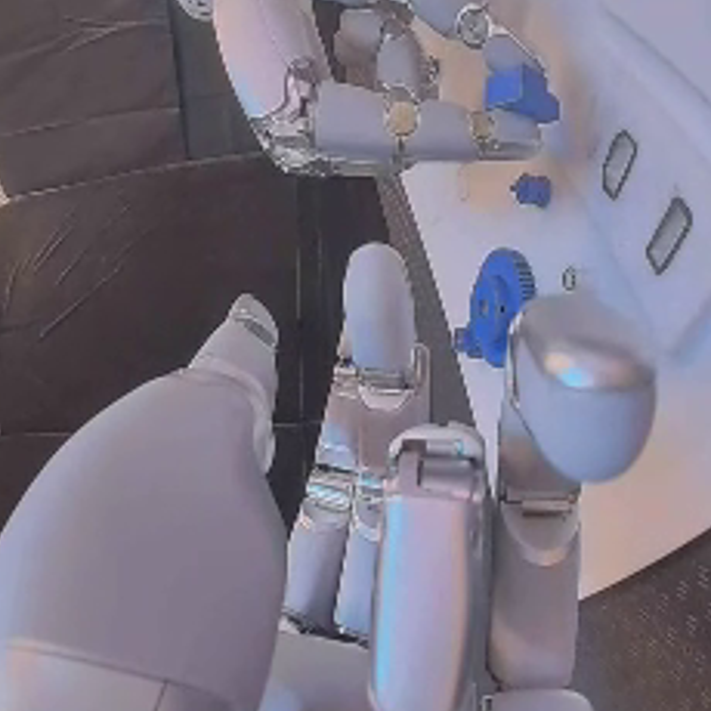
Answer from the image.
Operator: If you stretched a string from the blue gear near (496,307) straight to the spot at (47,183), how long would it be?
1: 56.3 inches
2: 123.2 inches
Robot: 1
Operator: Depth to the blue gear near (496,307), please.
1: 1.3 inches
2: 10.1 inches
3: 2.6 inches
4: 5.1 inches
Robot: 2
Operator: Between the spot at (505,239) and the spot at (44,363), what's the distance?
1: 23.4 inches
2: 41.5 inches
Robot: 2
Operator: How far does the spot at (588,527) lie from the point of view of this shot?
1: 12.9 inches
2: 7.8 inches
Robot: 2
Operator: The spot at (44,363) and the spot at (47,183): which is further from the camera?
1: the spot at (47,183)
2: the spot at (44,363)
Robot: 1
Operator: Estimate the extra distance from the camera to the spot at (153,106) compared with the spot at (483,387).
1: 28.2 inches
2: 70.9 inches
3: 44.7 inches
Robot: 1
